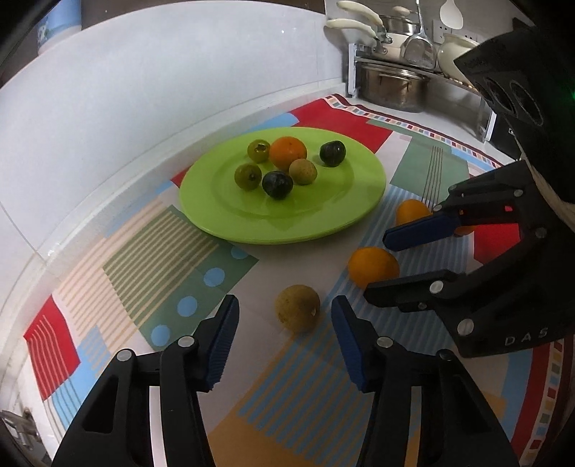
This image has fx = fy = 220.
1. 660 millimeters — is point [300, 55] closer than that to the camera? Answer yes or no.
yes
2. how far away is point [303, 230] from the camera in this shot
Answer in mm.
approx. 163 millimeters
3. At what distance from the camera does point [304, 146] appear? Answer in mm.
approx. 226 millimeters
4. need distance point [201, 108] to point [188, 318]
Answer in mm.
approx. 257 millimeters
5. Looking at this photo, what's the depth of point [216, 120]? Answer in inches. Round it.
approx. 10 inches
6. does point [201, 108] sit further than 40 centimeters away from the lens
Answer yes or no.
no
